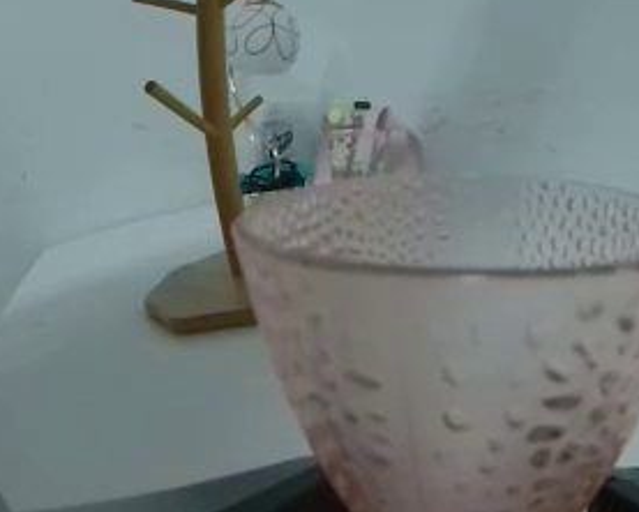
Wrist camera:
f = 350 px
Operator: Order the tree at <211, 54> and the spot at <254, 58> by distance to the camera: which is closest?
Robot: the tree at <211, 54>
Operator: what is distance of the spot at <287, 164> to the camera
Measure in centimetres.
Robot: about 70.7 centimetres
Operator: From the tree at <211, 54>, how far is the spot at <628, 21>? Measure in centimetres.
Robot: about 41.3 centimetres
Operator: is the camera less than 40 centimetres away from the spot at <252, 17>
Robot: nope
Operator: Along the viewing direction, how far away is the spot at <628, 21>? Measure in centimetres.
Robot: about 24.6 centimetres
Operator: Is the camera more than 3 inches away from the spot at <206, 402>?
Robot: yep
